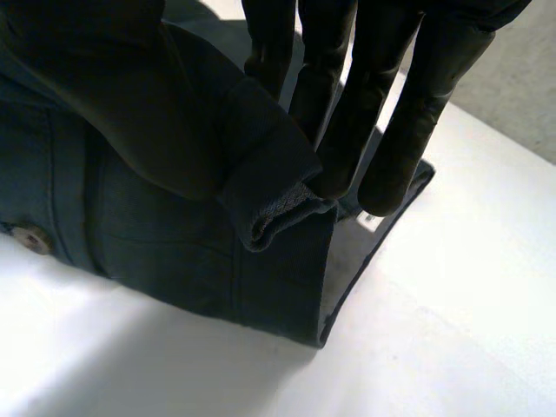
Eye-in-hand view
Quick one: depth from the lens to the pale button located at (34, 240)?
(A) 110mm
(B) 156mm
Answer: B
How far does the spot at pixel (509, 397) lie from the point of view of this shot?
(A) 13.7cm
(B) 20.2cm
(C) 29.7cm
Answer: B
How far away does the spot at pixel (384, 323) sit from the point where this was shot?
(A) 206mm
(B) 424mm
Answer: A
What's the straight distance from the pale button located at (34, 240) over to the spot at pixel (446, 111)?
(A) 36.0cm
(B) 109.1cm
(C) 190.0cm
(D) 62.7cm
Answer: D
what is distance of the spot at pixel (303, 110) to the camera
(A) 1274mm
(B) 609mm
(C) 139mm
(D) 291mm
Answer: C
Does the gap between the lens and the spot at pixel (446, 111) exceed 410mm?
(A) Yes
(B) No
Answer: A
